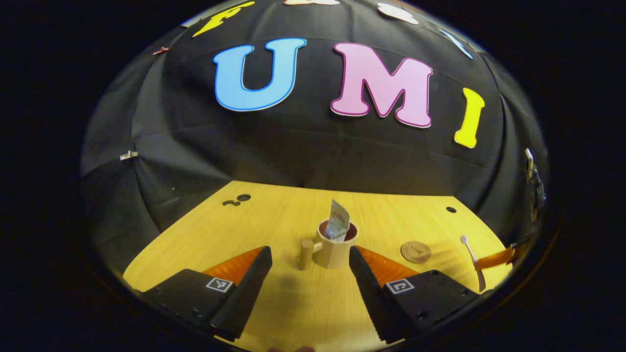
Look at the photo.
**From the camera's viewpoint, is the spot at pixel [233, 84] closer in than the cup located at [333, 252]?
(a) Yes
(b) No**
b

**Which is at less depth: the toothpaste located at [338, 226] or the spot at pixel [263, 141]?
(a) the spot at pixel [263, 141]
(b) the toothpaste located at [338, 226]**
b

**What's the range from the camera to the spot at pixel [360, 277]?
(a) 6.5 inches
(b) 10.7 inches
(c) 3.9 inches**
c

